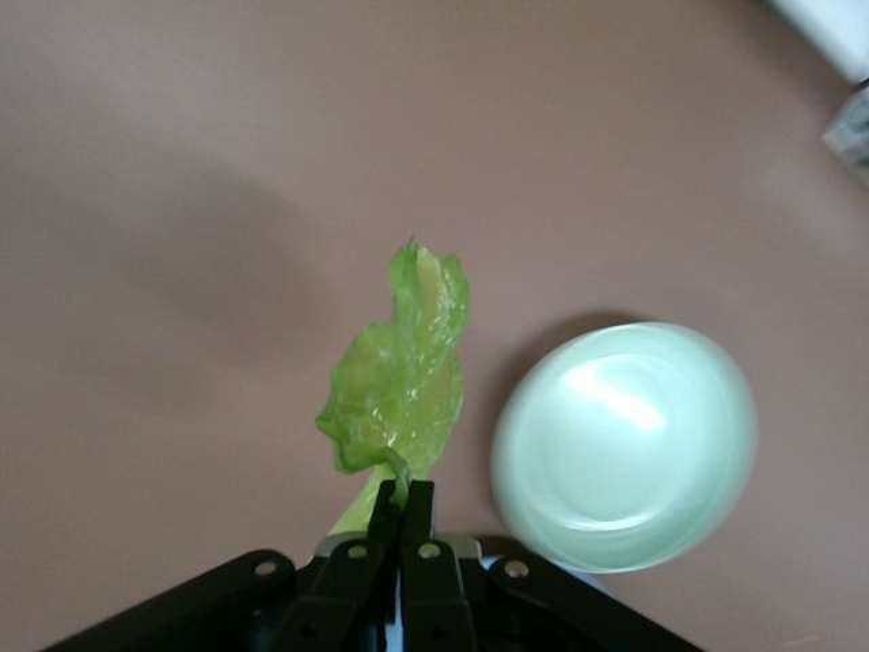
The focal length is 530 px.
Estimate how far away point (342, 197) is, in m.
0.363
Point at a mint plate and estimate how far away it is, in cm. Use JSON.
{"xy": [705, 409], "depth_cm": 41.9}
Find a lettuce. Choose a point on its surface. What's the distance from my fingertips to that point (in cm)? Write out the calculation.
Where the fingertips would meet: pixel (405, 531), depth ≈ 16.4 cm
Lettuce: pixel (399, 375), depth ≈ 16.0 cm
Forward = object depth - fingertip depth = 16.0 - 16.4 = -0.4 cm
Right of the fingertips ≈ -0.1 cm
Down from the fingertips ≈ -4.9 cm
Distance = √(forward² + right² + down²) = √((-0.4)² + (-0.1)² + (-4.9)²) = 4.9 cm
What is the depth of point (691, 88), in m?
0.390
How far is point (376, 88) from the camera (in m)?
0.355
